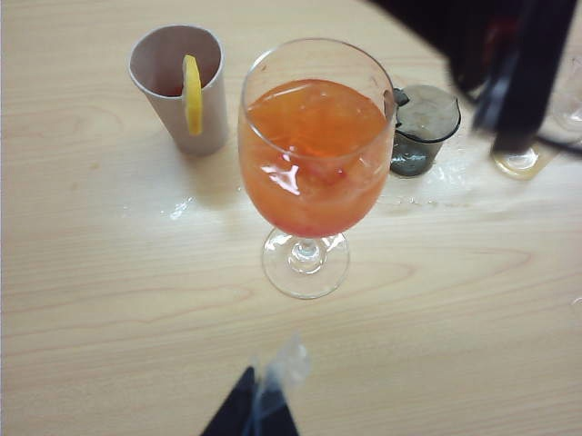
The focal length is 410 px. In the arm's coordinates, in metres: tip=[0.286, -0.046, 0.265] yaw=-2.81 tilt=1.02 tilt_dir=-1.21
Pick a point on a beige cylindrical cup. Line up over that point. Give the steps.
Beige cylindrical cup: pixel (158, 54)
Going straight down, the gripper lands at: (294, 430)
Error right in the picture ≈ -0.114 m
Error up in the picture ≈ 0.270 m
Picture right, in the arm's axes = (cos(yaw), sin(yaw)) = (cos(-2.81), sin(-2.81)) = (-0.946, -0.326)
Picture up, in the arm's axes = (-sin(yaw), cos(yaw)) = (0.326, -0.946)
Move = error right × picture right + error up × picture up = -0.114 × (-0.946, -0.326) + 0.270 × (0.326, -0.946) = (0.196, -0.218) m
New position = tip + move = (0.286, -0.046) + (0.196, -0.218) = (0.482, -0.264) m
Length of the move = √(0.196² + (-0.218)²) = 0.293 m
Lined up before moving (within 0.02 m)? 0.293 ≥ 0.02, so no
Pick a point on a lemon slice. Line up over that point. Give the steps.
Lemon slice: pixel (193, 88)
Going straight down, the gripper lands at: (294, 430)
Error right in the picture ≈ -0.068 m
Error up in the picture ≈ 0.197 m
Picture right, in the arm's axes = (cos(yaw), sin(yaw)) = (cos(-2.81), sin(-2.81)) = (-0.946, -0.326)
Picture up, in the arm's axes = (-sin(yaw), cos(yaw)) = (0.326, -0.946)
Move = error right × picture right + error up × picture up = -0.068 × (-0.946, -0.326) + 0.197 × (0.326, -0.946) = (0.129, -0.164) m
New position = tip + move = (0.286, -0.046) + (0.129, -0.164) = (0.415, -0.210) m
Length of the move = √(0.129² + (-0.164)²) = 0.209 m
Lined up before moving (within 0.02 m)? 0.209 ≥ 0.02, so no
